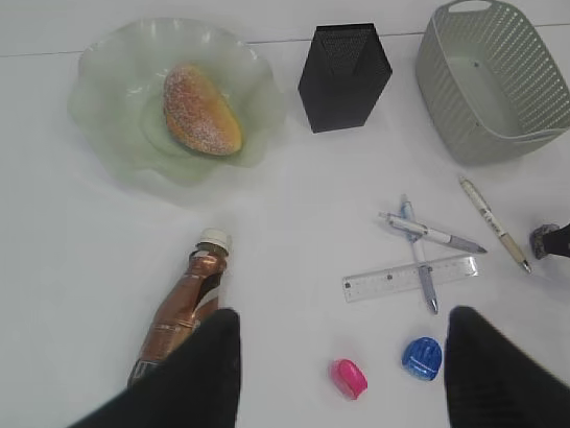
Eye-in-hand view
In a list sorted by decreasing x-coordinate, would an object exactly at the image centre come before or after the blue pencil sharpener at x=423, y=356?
after
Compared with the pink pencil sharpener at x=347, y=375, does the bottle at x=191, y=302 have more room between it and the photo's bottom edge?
yes
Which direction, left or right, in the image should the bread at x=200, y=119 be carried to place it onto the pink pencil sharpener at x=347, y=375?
right
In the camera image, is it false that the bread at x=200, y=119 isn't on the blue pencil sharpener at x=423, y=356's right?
no
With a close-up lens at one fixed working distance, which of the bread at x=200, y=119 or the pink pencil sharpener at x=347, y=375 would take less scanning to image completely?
the pink pencil sharpener
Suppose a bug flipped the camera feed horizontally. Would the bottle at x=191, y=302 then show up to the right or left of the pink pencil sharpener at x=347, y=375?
right
